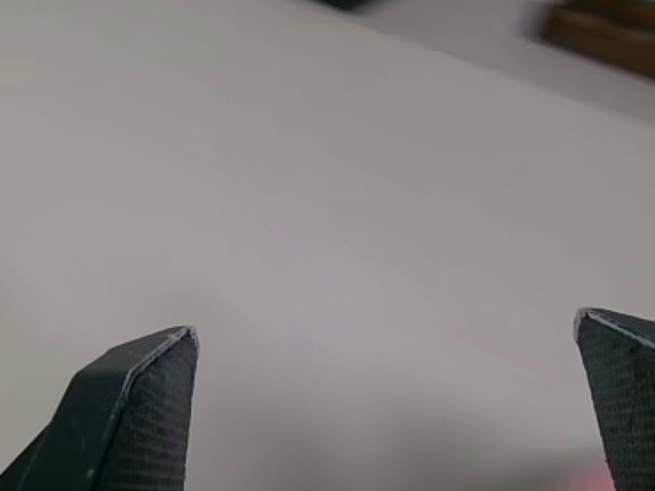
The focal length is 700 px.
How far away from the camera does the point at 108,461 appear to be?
6.5 cm

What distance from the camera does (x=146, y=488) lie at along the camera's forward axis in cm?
7.4

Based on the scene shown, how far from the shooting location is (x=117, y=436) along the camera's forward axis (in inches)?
2.66

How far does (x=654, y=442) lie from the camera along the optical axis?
0.079m

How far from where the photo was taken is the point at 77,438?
6.6cm

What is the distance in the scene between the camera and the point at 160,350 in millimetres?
86

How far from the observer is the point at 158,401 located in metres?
0.082

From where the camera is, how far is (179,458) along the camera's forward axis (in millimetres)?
90

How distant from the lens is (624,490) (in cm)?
8.8
